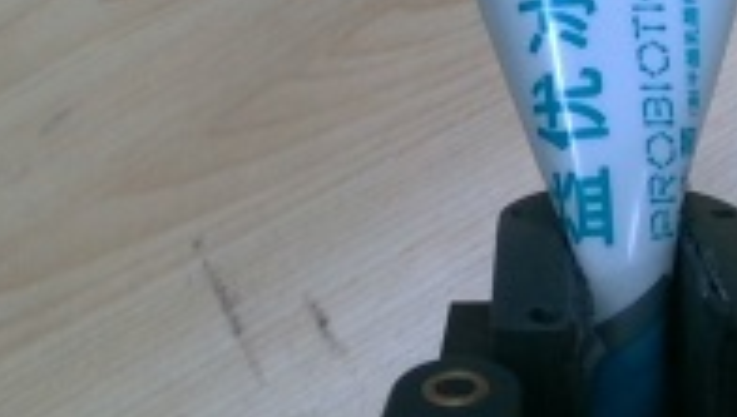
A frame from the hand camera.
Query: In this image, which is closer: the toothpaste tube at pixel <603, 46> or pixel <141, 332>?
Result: toothpaste tube at pixel <603, 46>
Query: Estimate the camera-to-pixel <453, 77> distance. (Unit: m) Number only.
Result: 0.222
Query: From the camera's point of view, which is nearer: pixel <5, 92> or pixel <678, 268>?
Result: pixel <678, 268>
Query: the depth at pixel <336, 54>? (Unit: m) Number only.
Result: 0.234
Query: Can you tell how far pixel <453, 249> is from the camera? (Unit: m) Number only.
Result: 0.212
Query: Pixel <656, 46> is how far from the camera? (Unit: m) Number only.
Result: 0.078
